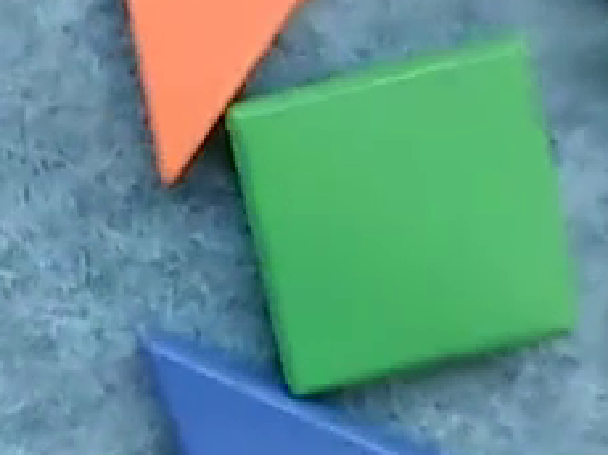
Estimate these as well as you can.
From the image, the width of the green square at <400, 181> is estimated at 34 mm.
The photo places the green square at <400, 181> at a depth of 134 mm.
